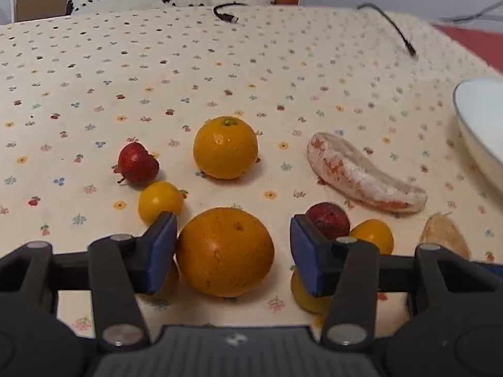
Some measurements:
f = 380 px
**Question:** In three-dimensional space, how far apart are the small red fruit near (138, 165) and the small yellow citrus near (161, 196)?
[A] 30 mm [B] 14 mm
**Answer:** A

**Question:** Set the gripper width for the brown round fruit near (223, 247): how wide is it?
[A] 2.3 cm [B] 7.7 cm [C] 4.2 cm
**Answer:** C

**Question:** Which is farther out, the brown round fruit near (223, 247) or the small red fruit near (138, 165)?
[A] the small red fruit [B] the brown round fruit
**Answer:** A

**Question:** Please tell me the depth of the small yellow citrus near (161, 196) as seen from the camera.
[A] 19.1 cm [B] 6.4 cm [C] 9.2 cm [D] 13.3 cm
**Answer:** A

